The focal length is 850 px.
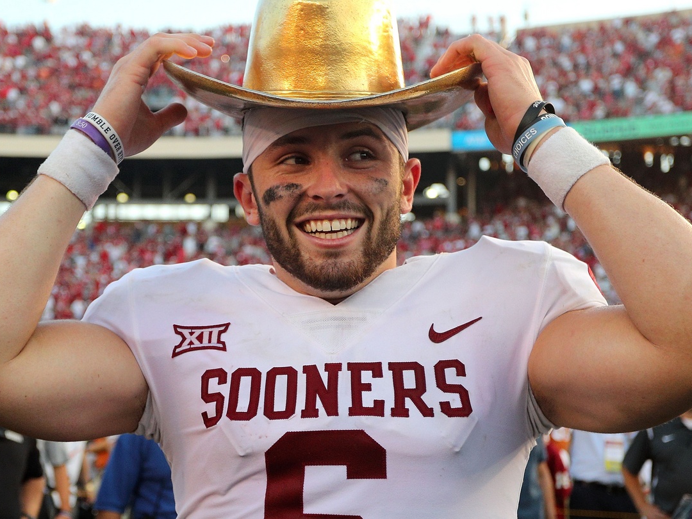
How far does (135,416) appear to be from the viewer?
79.1 inches

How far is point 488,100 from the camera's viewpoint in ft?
7.08

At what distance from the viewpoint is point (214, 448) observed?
188 centimetres

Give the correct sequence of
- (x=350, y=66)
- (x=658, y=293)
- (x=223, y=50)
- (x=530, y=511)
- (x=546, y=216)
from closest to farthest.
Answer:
(x=658, y=293) < (x=350, y=66) < (x=530, y=511) < (x=546, y=216) < (x=223, y=50)

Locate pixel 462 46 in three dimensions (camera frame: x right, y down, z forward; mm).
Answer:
(285, -523, 2092)

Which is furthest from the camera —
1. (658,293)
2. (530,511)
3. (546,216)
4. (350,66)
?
(546,216)

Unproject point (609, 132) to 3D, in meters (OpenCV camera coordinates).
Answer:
(7.01, -3.39, 22.76)

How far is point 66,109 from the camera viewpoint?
25.4 metres

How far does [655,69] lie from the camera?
23.5 meters

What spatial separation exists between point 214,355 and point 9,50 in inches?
1092

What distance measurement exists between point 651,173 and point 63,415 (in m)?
25.3

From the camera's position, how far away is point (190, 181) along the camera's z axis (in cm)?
2682

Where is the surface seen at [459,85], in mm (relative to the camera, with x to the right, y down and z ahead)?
(279, -427, 2092)

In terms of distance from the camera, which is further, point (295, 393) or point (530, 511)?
point (530, 511)

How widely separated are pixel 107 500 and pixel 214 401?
2.83 m

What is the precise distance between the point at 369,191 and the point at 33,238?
758mm

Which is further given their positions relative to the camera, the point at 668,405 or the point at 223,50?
the point at 223,50

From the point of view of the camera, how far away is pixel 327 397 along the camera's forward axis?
1843 millimetres

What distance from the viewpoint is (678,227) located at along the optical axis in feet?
5.59

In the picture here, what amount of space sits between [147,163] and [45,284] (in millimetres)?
24923

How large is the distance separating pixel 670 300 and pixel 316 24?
105cm

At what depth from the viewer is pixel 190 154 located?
963 inches
